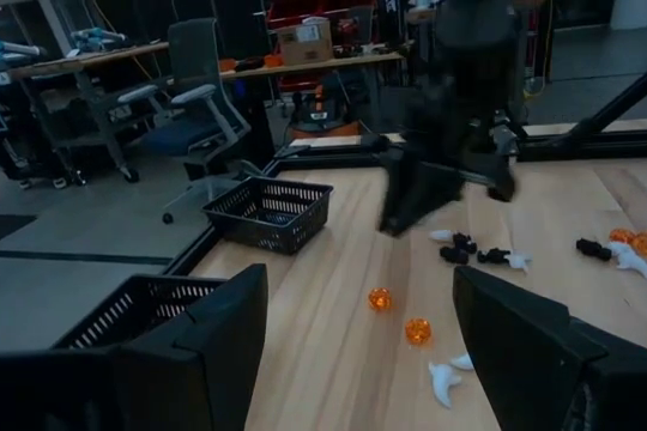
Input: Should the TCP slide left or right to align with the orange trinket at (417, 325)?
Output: Right.
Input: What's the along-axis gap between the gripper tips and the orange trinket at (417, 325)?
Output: Approx. 201 millimetres.
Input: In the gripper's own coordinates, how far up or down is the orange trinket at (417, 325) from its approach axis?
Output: Down: 155 millimetres.
